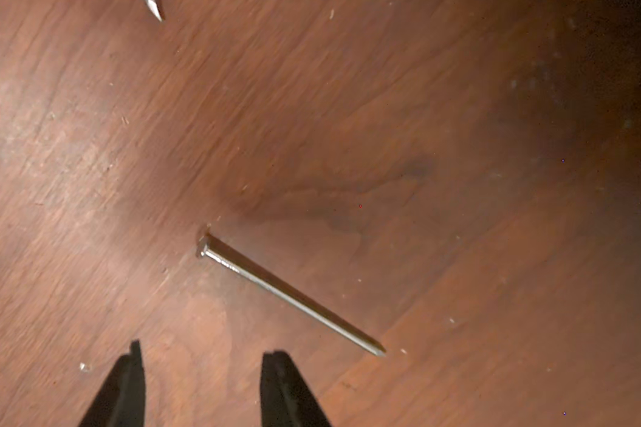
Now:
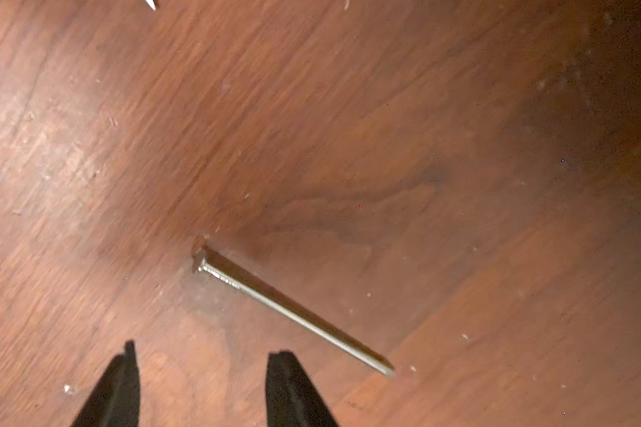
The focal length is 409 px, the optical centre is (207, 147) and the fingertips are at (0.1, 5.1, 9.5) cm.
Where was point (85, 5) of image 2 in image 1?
[100, 18]
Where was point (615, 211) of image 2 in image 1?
[589, 202]
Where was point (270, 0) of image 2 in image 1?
[263, 11]
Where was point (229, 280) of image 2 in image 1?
[230, 265]
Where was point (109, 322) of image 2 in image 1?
[120, 305]
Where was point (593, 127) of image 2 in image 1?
[564, 123]
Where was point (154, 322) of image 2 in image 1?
[161, 304]
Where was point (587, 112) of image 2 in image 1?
[557, 110]
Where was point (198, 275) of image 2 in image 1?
[202, 261]
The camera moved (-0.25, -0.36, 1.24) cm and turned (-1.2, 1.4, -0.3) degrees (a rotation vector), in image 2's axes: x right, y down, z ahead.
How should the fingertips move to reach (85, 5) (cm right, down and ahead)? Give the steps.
Same point in image 1: (100, 18)
Lens distortion: small
Without the rotation = (100, 18) rotated by (1.2, -1.4, 0.3) degrees = (89, 7)
Disparity in x = 89 - 85 = 4 px, too small to triangulate
Depth ≈ 9.8 cm
Right of the camera ≈ -2.9 cm
Down from the camera ≈ -3.2 cm
From the fingertips = (right, down, depth) - fingertips = (-2.9, -3.2, 9.8) - (0.1, 5.1, 9.5) = (-3.0, -8.3, 0.3) cm
Between the fingers? no
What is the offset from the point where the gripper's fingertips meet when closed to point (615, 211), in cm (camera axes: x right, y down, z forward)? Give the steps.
Same point in image 1: (589, 202)
Lens distortion: small
Without the rotation = (589, 202) rotated by (1.2, -1.4, 0.3) degrees = (569, 194)
Disparity in x = 569 - 615 = -46 px
Pixels from centre = 569 - 207 = 362 px
Depth = (focal length * move right - pixels from centre * move ahead) / disparity = (409 * (-0.25) - 362 * 1.24) / (-46) = (-102.25 - 448.88) / (-46) = -551.13 / (-46) = 12.0 cm
Right of the camera = (x - centre x) * depth / focal length = (615 - 207) * 12.0 / 409 = 12.0 cm
Down from the camera = (y - centre y) * depth / focal length = (211 - 147) * 12.0 / 409 = 1.9 cm
From the fingertips = (right, down, depth) - fingertips = (12.0, 1.9, 12.0) - (0.1, 5.1, 9.5) = (11.9, -3.2, 2.5) cm
Between the fingers? no
